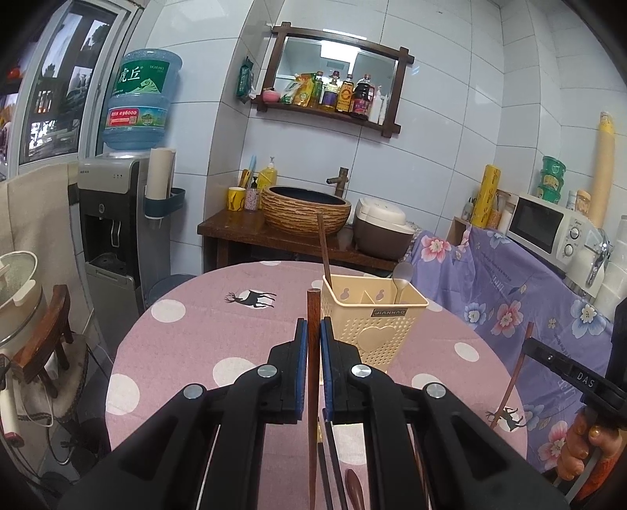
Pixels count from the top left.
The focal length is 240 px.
[INFO] larger camera distance the purple floral cloth at <509, 290> or the pale spoon at <401, 278>: the purple floral cloth
[INFO] larger camera distance the spot at <151, 141> or the round pink dotted table at <220, 325>: the spot at <151, 141>
[INFO] larger camera distance the cream perforated utensil caddy at <376, 329> or the spot at <299, 241>: the spot at <299, 241>
[INFO] larger camera distance the spot at <370, 376> or the wooden counter at <250, 232>: the wooden counter at <250, 232>
[INFO] larger camera distance the spot at <401, 208> or the spot at <290, 394>: the spot at <401, 208>
[INFO] larger camera distance the spot at <448, 380> or the spot at <504, 309>: the spot at <504, 309>
